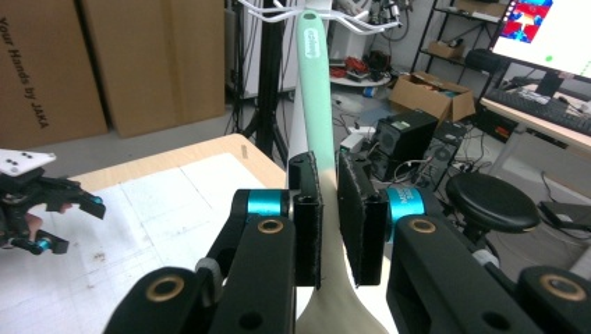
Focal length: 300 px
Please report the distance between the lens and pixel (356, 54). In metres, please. approx. 3.2 m
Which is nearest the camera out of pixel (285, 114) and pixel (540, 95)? pixel (540, 95)
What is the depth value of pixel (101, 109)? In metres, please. approx. 1.8 m
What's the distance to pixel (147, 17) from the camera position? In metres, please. approx. 1.6 m
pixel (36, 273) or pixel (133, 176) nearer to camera pixel (36, 273)
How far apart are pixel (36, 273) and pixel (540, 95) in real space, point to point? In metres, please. approx. 2.0 m
